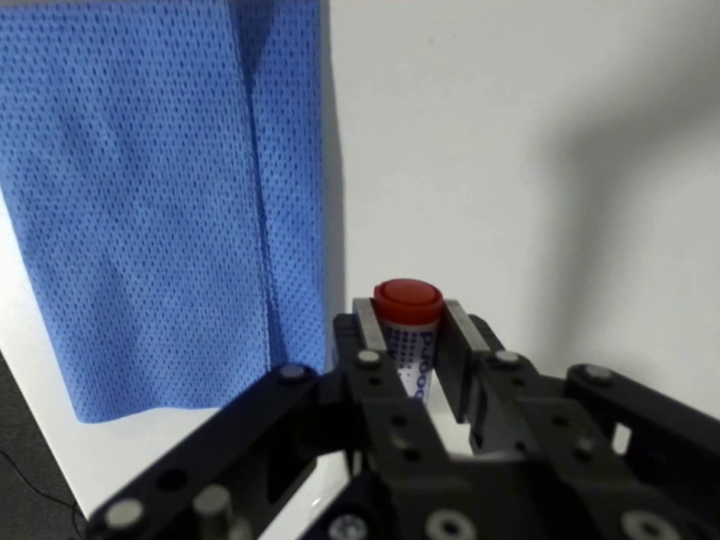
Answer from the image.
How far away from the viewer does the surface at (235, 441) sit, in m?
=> 0.097 m.
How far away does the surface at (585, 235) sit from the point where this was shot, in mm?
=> 248 mm.
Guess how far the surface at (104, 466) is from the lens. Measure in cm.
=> 31.7 cm.
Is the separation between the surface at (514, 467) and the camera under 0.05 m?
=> Nope.
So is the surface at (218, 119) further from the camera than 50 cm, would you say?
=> Nope.
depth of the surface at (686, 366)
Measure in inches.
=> 11.1 in.
